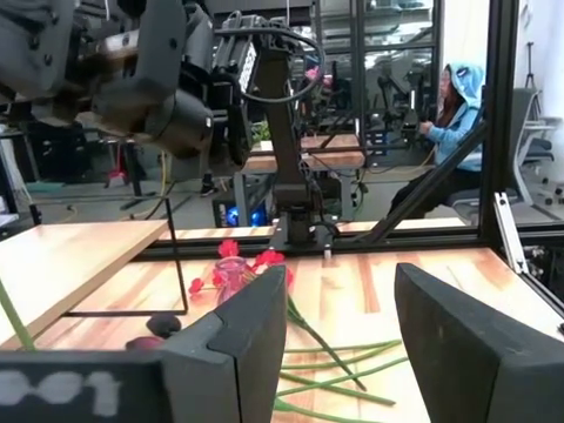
Point column 316, row 284 is at a depth of 626 millimetres.
The depth gap between point column 297, row 396 and the farther point column 159, row 253 is 407 millimetres.
From the viewpoint of this photo, point column 562, row 111 is 3409 millimetres away.
The camera depth at point column 393, row 310 is 527 millimetres.
The distance of point column 297, row 396 from point column 316, row 284 is about 247 millimetres.
Measured from the camera, point column 376, row 239 is 737 millimetres away.
In this image, the depth of point column 12, row 192 is roughly 4044 millimetres.
